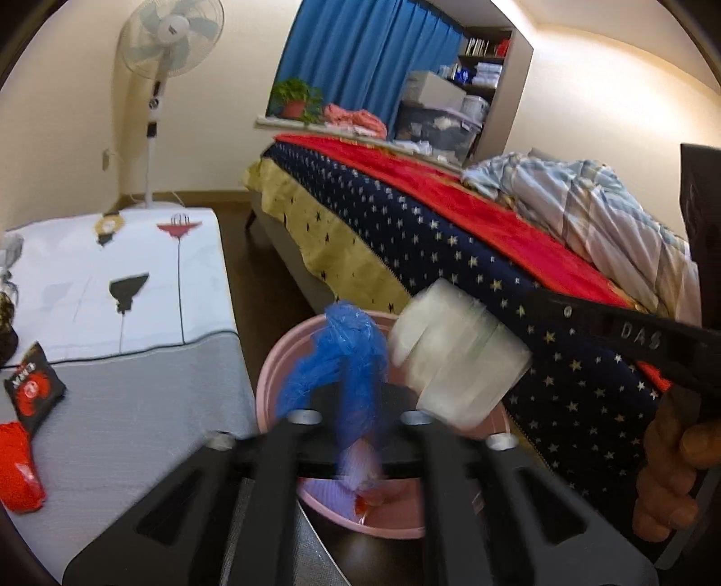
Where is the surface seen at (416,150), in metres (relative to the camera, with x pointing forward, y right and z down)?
(1.817, 0.405, -1.051)

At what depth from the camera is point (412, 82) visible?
73.76 inches

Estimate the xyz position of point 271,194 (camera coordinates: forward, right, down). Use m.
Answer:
(0.763, -0.266, -0.299)

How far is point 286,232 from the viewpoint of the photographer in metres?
0.731

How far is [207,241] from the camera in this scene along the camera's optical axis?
1.144ft

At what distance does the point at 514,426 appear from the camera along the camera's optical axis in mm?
250

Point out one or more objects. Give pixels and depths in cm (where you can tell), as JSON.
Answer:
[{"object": "blue bag", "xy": [347, 347]}, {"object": "table", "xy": [135, 406], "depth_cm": 14.5}]

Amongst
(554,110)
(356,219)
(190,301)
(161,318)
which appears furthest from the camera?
(554,110)

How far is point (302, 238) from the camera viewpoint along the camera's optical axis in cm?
63.5

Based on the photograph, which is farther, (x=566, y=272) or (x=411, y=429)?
(x=566, y=272)

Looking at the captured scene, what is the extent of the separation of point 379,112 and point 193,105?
165.1cm

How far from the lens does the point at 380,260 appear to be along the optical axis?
1.344 feet

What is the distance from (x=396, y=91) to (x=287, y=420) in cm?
266.6

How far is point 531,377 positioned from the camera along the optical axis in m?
0.240

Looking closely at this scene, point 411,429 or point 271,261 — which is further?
point 271,261

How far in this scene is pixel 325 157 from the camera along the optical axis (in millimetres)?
588

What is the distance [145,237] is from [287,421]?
39.6 cm

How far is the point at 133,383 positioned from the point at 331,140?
36.09 inches
